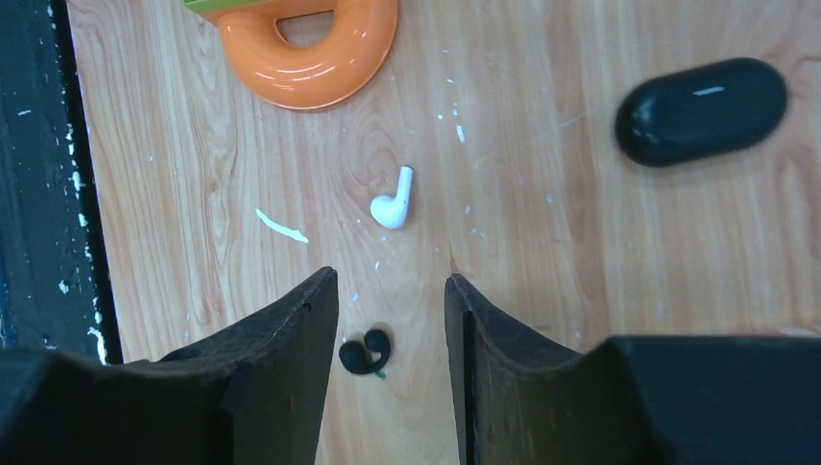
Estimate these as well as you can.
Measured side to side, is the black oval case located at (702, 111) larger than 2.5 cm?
yes
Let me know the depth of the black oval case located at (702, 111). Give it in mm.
170 mm
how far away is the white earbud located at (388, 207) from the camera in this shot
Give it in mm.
204 mm
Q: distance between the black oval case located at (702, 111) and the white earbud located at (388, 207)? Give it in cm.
14.1 cm
